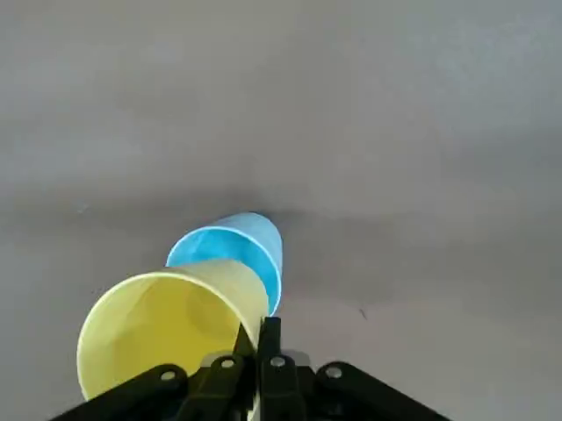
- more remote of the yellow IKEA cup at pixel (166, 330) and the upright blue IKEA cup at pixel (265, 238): the upright blue IKEA cup
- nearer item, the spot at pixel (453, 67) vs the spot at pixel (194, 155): the spot at pixel (453, 67)
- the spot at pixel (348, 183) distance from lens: 11 in
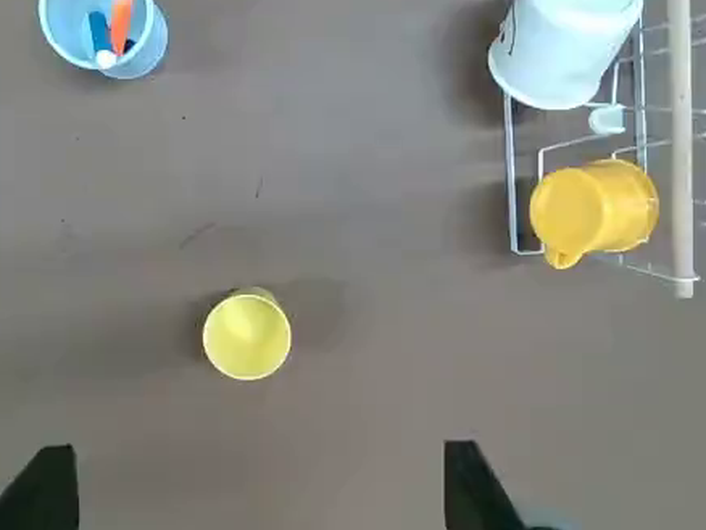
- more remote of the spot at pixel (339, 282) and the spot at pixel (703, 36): the spot at pixel (339, 282)
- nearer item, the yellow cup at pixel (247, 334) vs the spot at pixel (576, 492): the yellow cup at pixel (247, 334)
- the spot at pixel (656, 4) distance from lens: 24 in
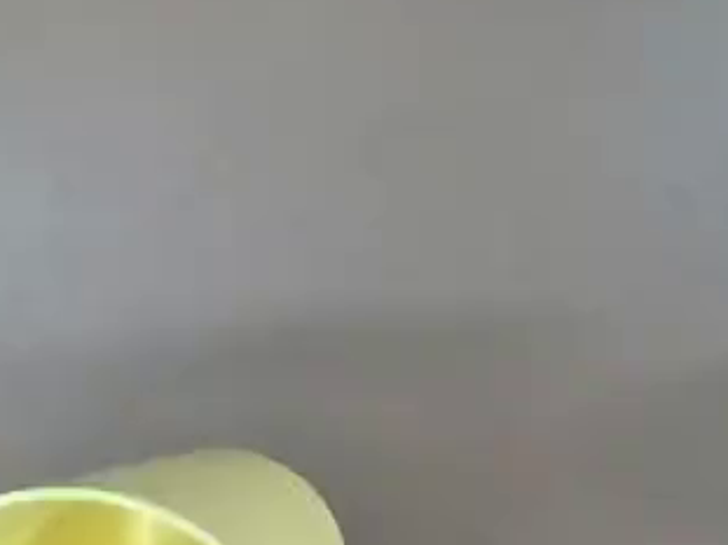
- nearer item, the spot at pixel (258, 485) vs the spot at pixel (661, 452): the spot at pixel (258, 485)
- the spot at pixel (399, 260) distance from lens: 15 in
